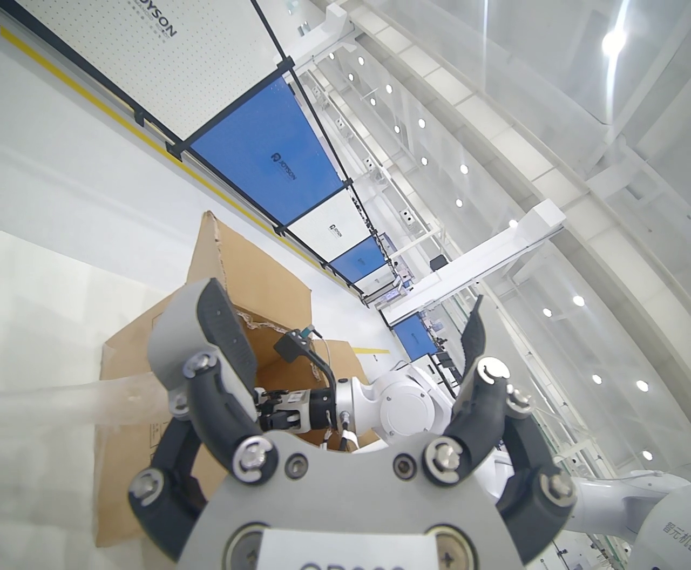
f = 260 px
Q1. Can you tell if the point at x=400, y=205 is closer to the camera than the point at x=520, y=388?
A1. no

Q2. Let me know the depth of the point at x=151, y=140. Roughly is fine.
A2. 6 ft

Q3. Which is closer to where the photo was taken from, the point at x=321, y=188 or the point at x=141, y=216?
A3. the point at x=141, y=216

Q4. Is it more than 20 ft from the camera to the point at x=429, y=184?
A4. yes

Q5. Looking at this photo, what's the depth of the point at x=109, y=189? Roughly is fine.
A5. 4 ft

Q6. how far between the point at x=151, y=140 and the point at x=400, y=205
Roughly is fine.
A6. 21 ft

